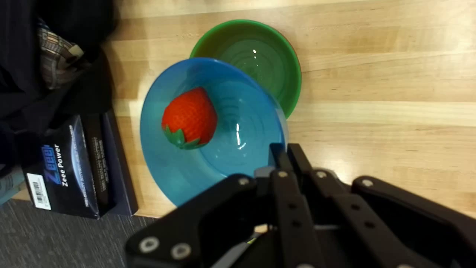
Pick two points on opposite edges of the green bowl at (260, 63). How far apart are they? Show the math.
True span ≈ 11.8 cm
Opposite edges: (210, 29), (301, 86)
Span in the image = √((301 − 210)² + (86 − 29)²) = 107 px
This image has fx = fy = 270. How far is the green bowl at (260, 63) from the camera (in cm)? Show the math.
Distance = focal length × true span / span in the image = 270 × 11.8 / 107 = 29.8 cm
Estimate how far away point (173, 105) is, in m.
0.20
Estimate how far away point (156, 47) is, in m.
0.36
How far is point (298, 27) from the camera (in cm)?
30.7
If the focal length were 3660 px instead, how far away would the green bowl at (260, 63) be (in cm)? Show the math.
Distance = focal length × true span / span in the image = 3660 × 11.8 / 107 = 403.6 cm
